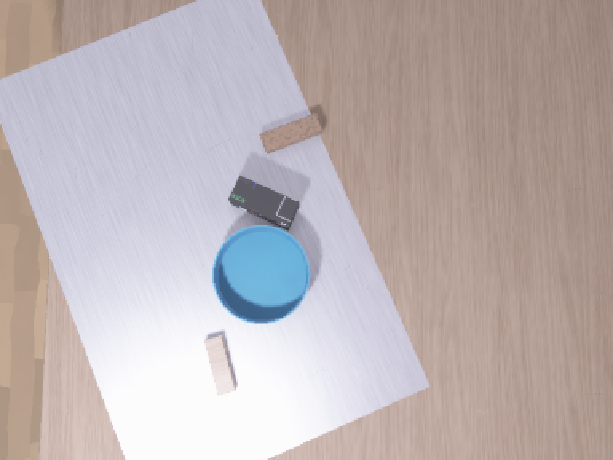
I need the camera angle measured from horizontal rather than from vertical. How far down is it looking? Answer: 85 deg
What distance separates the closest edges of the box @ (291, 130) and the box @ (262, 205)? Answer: 45 mm
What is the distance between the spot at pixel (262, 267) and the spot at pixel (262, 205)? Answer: 88 mm
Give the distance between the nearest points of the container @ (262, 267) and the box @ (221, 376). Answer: 30 mm
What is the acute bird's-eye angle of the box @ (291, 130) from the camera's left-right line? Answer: 21 deg
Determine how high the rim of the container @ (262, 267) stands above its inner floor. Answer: 44 mm
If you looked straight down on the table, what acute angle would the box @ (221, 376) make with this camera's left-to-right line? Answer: 74 deg
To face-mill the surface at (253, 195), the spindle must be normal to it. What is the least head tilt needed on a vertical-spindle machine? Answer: 0 deg
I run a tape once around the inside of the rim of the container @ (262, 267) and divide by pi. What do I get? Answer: 114 mm
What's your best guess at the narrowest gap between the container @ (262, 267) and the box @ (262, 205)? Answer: 6 mm
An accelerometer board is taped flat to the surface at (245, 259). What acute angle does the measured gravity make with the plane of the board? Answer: 90 deg
